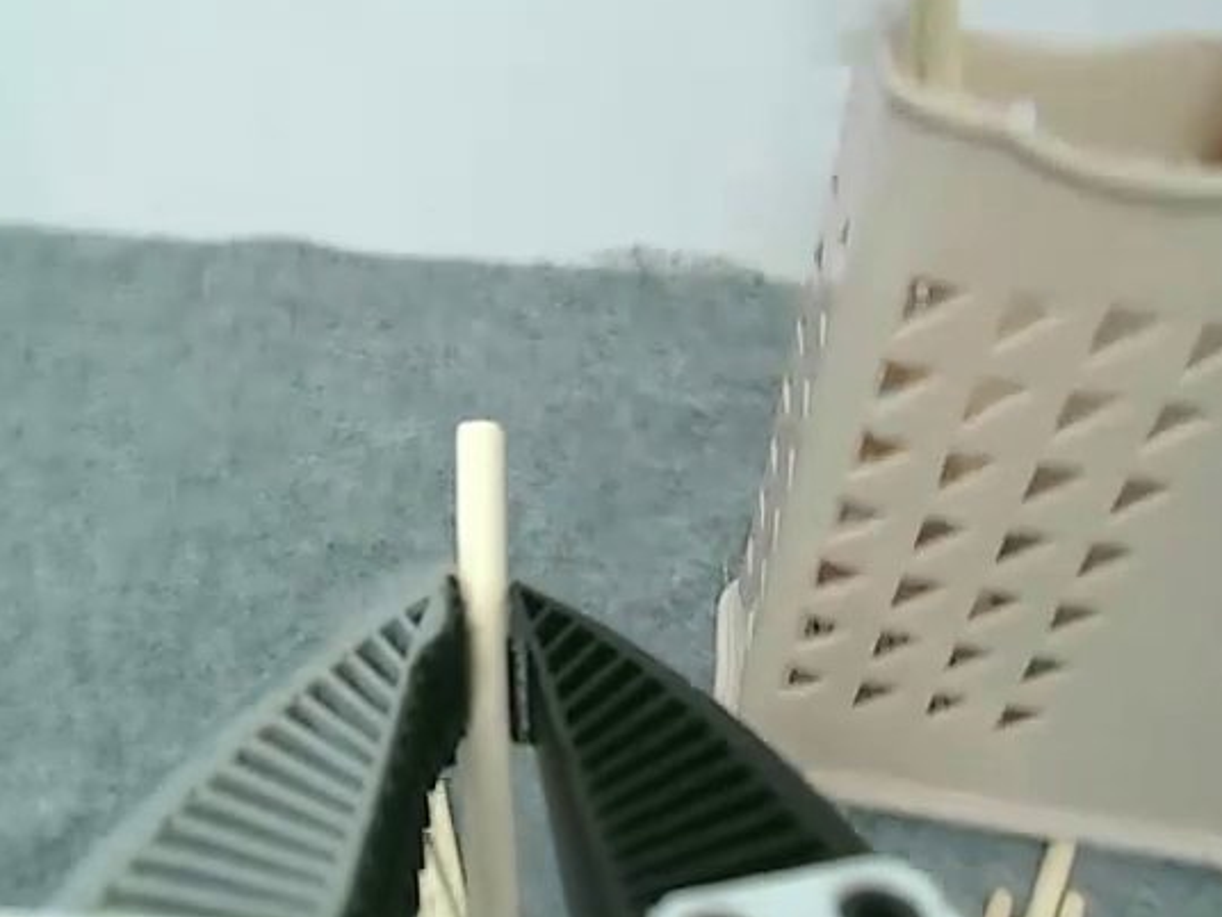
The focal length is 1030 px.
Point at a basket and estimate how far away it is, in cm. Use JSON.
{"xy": [1038, 502], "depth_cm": 18.7}
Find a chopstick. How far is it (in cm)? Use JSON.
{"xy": [484, 639], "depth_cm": 13.0}
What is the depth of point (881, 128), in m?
0.169
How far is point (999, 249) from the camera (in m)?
0.159
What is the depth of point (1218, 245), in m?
0.152
